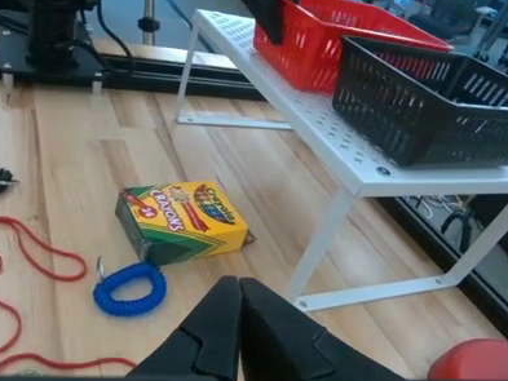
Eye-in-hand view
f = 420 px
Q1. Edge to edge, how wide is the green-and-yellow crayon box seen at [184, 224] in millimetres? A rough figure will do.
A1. Around 103 mm, I'd say.

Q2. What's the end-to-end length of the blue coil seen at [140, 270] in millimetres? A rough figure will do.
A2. I make the blue coil seen at [140, 270] about 54 mm.

